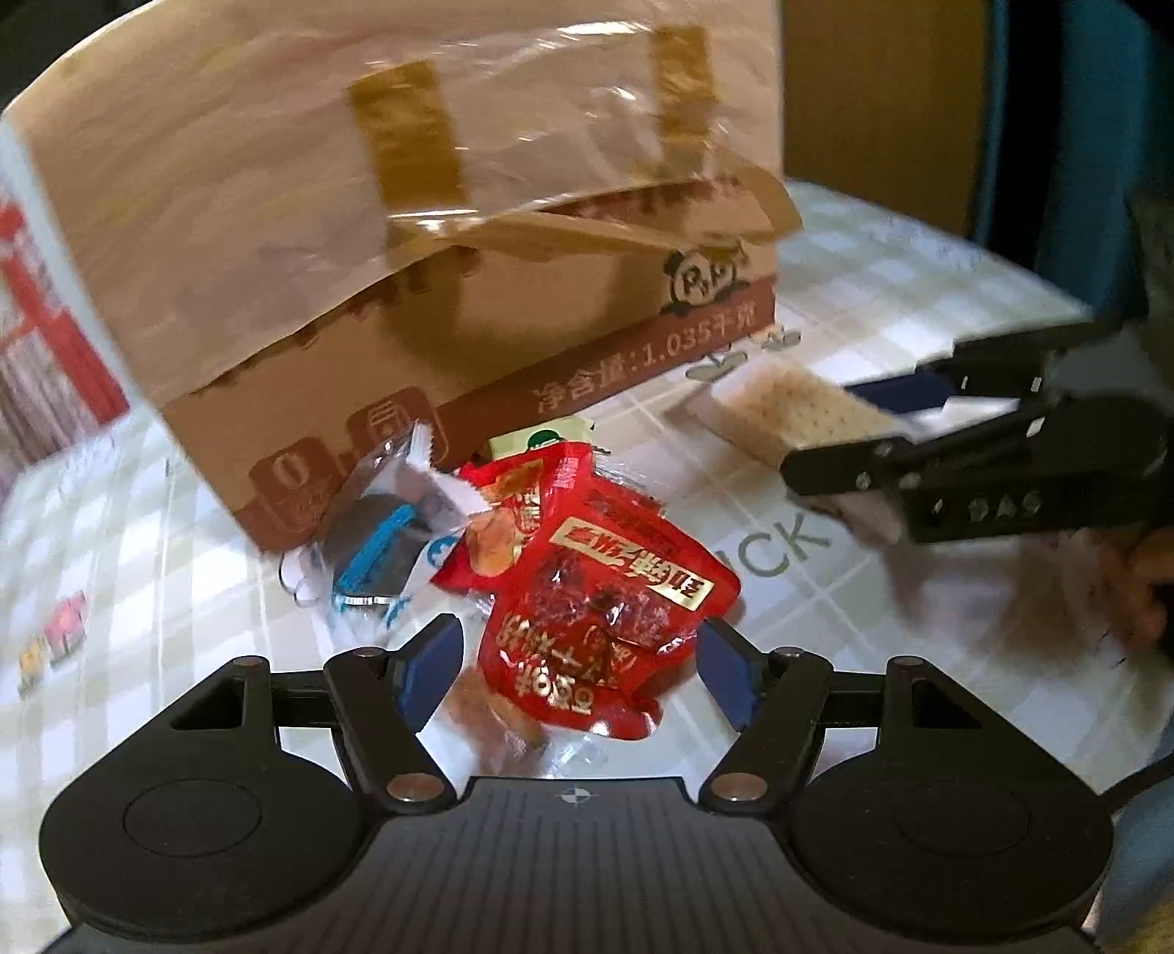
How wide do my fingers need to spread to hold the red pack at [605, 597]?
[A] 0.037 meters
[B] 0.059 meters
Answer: [B]
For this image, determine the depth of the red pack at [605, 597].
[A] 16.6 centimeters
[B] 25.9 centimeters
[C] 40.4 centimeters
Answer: [A]
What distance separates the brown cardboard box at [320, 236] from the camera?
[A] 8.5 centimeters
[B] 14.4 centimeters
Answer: [B]
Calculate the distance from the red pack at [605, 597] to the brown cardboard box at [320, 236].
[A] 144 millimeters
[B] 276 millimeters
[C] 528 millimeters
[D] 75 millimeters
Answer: [A]
